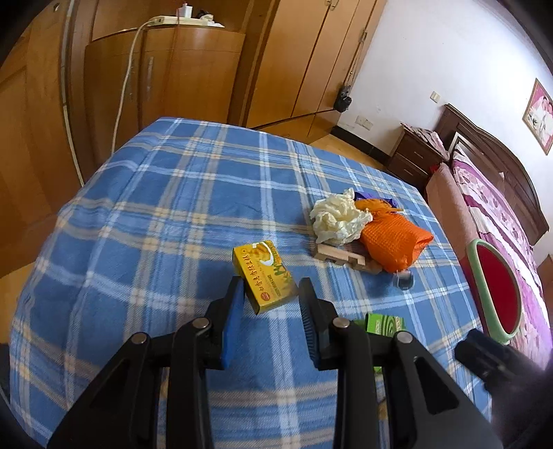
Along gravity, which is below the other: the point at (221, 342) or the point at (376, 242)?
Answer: The point at (376, 242)
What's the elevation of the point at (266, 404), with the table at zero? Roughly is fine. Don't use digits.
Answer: Zero millimetres
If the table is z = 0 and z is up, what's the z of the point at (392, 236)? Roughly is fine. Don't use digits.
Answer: Thirty-nine millimetres
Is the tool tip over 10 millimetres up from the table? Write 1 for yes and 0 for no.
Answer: 1
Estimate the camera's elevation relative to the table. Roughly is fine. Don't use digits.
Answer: One hundred forty-eight millimetres
